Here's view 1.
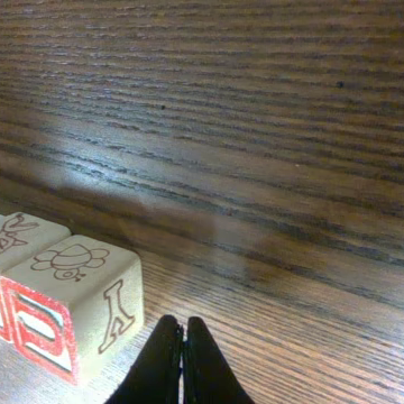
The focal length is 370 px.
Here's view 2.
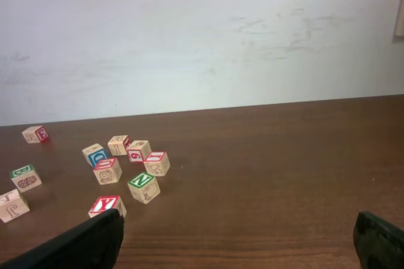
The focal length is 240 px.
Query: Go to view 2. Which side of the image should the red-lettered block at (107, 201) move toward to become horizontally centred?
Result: Right.
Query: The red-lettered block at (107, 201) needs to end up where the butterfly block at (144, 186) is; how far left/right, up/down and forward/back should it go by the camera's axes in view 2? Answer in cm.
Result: Right: 3.9 cm, then up: 1.6 cm, then forward: 2.5 cm.
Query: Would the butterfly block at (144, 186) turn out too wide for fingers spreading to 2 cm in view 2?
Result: Yes.
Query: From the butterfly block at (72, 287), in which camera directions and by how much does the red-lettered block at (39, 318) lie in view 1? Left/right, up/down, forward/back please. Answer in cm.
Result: Left: 1.0 cm, then down: 0.9 cm, then forward: 0.2 cm.
